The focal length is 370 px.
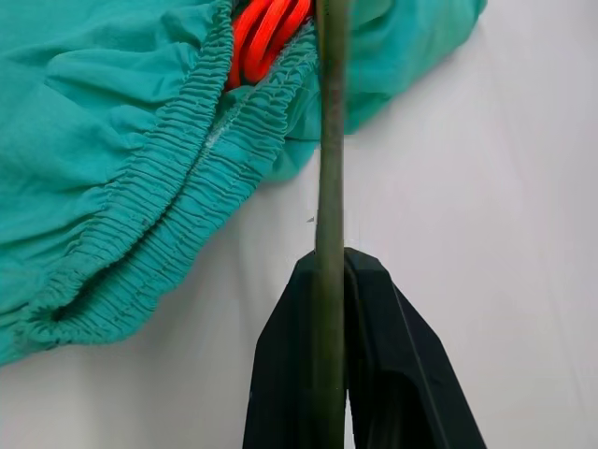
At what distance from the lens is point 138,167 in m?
0.110

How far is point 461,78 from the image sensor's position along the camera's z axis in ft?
0.940

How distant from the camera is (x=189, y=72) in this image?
0.403 ft

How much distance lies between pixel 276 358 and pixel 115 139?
0.088m

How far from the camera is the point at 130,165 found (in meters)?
0.111

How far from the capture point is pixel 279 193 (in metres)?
0.168

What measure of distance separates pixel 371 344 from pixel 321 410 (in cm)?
1.4

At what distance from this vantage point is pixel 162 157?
0.112 meters

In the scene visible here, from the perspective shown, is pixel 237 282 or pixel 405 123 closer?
pixel 237 282

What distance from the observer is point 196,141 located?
0.377 feet

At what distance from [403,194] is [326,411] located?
18.9cm

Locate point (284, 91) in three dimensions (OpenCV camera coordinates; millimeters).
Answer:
(-3, -39, 107)

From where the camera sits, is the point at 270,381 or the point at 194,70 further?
the point at 194,70

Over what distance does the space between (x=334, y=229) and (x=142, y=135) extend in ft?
0.239

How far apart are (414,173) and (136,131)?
0.584ft

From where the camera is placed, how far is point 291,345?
65 mm

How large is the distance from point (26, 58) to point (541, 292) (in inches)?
13.56

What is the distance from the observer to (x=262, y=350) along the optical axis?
0.066 metres

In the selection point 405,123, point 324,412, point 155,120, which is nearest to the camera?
point 324,412

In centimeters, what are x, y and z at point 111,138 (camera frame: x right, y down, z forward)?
(-5.7, -2.7, 11.4)

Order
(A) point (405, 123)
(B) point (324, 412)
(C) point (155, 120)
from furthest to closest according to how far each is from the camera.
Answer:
(A) point (405, 123) > (C) point (155, 120) > (B) point (324, 412)

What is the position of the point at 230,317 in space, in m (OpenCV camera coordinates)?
(-0.027, 0.039, 0.154)

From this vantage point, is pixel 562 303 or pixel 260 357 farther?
pixel 562 303
